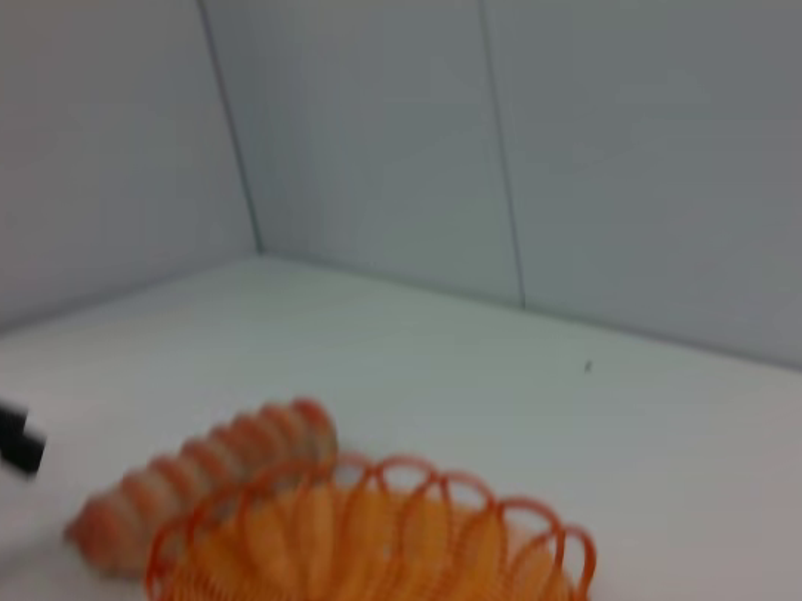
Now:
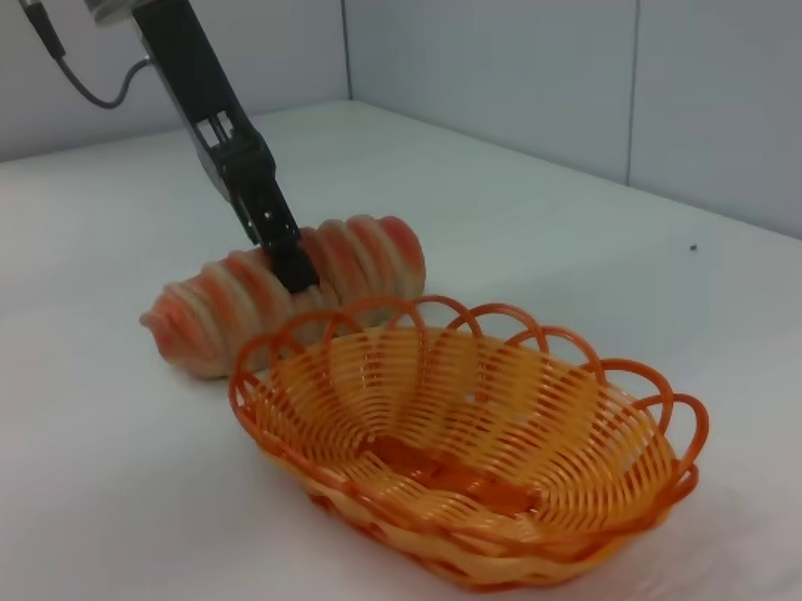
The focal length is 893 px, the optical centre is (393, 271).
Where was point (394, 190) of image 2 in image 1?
[305, 341]
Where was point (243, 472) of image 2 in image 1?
out of view
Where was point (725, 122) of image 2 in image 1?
[596, 244]
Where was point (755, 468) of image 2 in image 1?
[650, 587]
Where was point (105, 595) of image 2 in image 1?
out of view
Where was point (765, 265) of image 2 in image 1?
[650, 375]
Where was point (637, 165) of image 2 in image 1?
[529, 286]
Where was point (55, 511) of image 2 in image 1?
out of view
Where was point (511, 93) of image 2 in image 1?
[406, 233]
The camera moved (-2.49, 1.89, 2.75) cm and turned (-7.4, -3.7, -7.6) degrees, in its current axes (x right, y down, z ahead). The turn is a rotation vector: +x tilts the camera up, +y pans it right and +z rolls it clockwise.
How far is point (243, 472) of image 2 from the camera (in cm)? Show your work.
Same point in image 1: out of view, so can't triangulate
Depth ≈ 36.1 cm
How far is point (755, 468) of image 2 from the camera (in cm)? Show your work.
Same point in image 1: (650, 587)
Lens distortion: small
Without the rotation = (650, 587) rotated by (7.4, 3.7, 7.6) degrees = (666, 501)
Shift in x = 666 − 755 = -89 px
Pixels from centre = 666 − 393 = 273 px
Depth = (focal length × move right − pixels from centre × move ahead) / shift = (893 × (-2.49) − 273 × 2.75) / (-89) = (-2223.57 − 750.75) / (-89) = -2974.32 / (-89) = 33.4 cm
